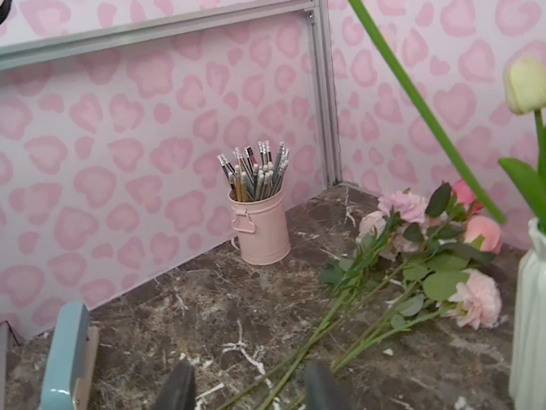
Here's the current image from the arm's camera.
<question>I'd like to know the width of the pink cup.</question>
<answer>3.3 inches.</answer>
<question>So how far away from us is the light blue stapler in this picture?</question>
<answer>18.6 inches.</answer>
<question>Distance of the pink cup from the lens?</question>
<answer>24.3 inches.</answer>
